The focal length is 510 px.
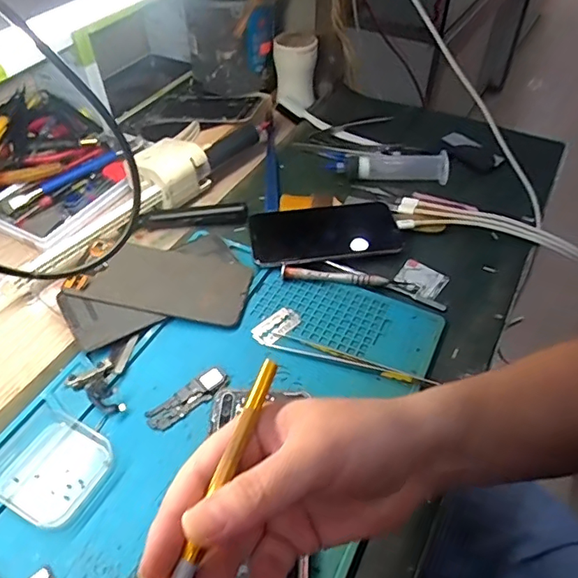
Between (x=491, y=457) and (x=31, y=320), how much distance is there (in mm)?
356

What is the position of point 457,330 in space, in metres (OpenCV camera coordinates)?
(0.136, 0.033, 0.411)

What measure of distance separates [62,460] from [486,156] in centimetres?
52.0

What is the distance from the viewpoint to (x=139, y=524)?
31.7 cm

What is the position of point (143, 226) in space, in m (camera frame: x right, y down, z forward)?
(-0.144, -0.062, 0.505)

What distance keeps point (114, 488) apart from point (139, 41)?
645 mm

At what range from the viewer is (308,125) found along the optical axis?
620 mm

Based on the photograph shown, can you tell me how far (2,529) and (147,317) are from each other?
17.3 cm

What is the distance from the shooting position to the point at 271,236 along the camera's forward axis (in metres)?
0.481

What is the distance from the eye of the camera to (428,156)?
1.781ft

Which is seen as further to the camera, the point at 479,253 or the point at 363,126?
the point at 363,126

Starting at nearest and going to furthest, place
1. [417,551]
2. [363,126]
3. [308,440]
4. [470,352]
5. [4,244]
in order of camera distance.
[308,440] → [417,551] → [470,352] → [4,244] → [363,126]

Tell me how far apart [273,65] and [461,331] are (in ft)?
1.392

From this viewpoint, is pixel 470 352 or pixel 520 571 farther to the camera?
pixel 520 571

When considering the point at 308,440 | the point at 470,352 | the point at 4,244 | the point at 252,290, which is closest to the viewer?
the point at 308,440

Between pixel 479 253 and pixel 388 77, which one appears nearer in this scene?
pixel 479 253

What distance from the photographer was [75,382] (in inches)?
15.01

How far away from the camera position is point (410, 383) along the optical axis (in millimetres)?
378

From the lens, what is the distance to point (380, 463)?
0.754 feet

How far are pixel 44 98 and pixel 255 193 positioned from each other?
11.01 inches

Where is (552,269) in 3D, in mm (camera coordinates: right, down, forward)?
(247, -19, 478)

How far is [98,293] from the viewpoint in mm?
427

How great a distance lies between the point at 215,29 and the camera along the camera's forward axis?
606 millimetres
